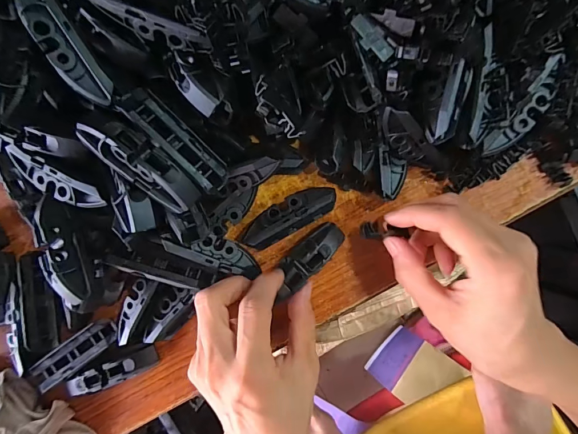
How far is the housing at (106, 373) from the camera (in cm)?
25.6
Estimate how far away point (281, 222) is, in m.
0.237
